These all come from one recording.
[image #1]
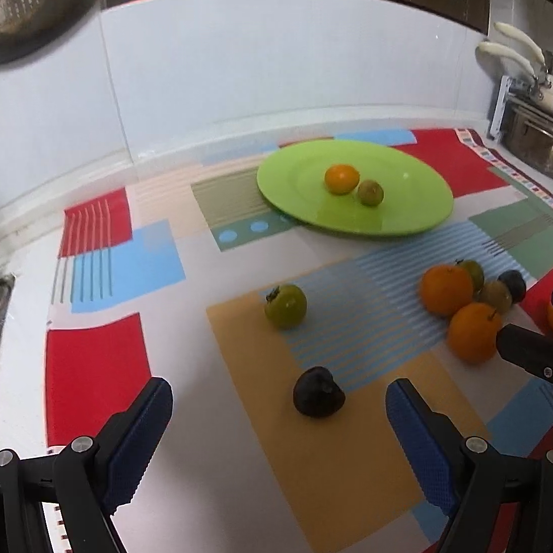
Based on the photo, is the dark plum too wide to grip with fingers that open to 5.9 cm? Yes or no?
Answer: No.
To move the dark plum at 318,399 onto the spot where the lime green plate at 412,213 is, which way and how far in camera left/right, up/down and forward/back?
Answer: Right: 11.1 cm / up: 13.5 cm / forward: 12.1 cm.
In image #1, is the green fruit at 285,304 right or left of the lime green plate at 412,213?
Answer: Left.
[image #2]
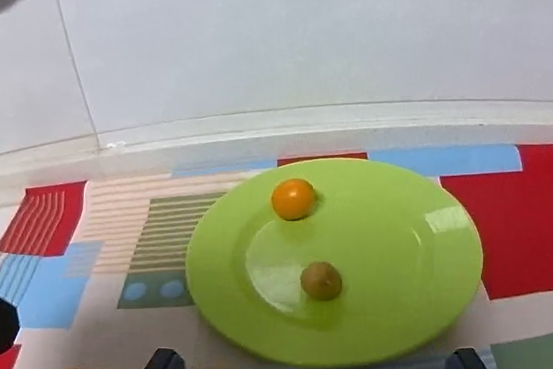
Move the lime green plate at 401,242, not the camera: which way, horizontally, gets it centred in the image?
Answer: Left.
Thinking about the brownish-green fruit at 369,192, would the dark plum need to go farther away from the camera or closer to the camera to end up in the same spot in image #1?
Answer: Farther.
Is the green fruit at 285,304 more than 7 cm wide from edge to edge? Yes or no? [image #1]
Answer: No.
